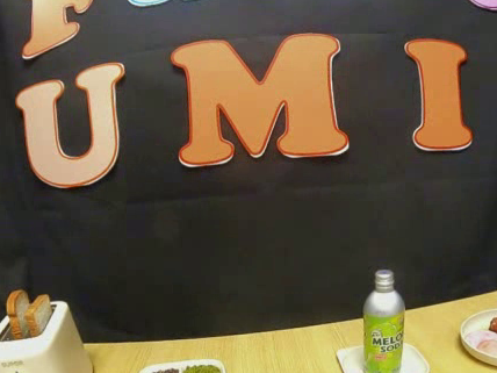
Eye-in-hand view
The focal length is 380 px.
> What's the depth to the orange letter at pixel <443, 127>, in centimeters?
76.2 cm
